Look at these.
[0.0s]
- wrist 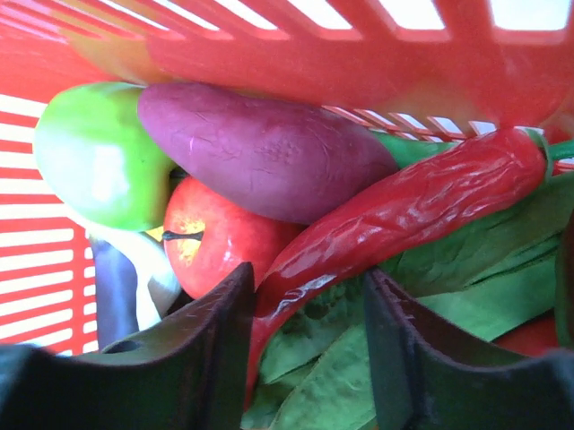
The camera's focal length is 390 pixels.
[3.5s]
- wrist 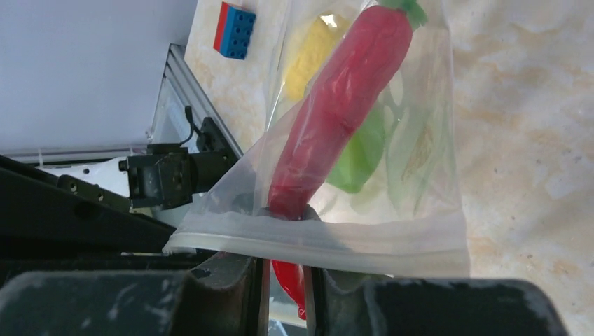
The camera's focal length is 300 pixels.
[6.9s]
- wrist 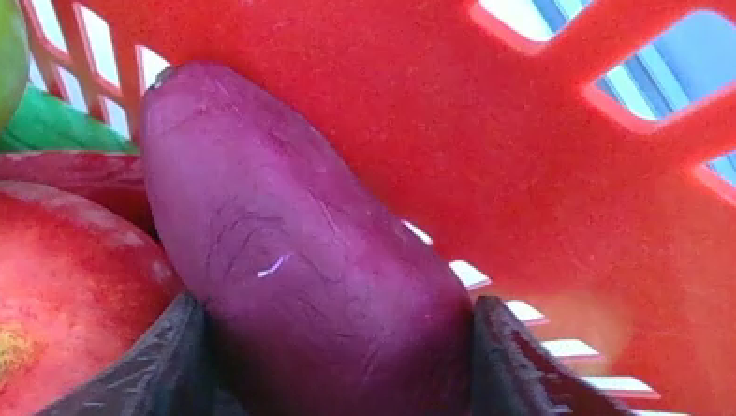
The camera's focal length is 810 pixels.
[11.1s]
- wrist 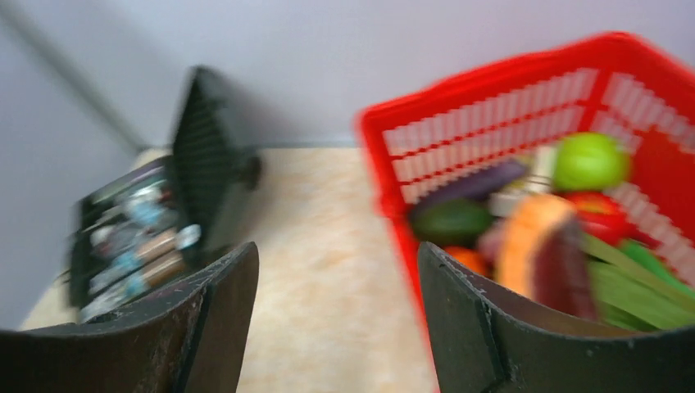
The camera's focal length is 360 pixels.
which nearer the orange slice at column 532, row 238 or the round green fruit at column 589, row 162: the orange slice
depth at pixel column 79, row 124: 78.6 cm
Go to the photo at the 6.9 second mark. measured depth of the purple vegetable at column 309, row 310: 12.2 cm
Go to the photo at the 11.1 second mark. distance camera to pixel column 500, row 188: 44.5 cm
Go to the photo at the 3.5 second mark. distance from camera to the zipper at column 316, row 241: 9.8 cm
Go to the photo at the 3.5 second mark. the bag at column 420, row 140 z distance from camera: 25.6 cm
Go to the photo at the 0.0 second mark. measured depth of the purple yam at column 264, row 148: 14.0 cm
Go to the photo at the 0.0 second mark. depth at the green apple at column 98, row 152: 18.4 cm
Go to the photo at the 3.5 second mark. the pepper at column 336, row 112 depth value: 11.7 cm
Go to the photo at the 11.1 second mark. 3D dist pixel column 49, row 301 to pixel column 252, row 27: 63.6 cm
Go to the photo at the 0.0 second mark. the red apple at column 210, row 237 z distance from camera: 17.6 cm
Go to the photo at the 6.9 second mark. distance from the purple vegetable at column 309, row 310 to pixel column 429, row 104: 3.6 cm
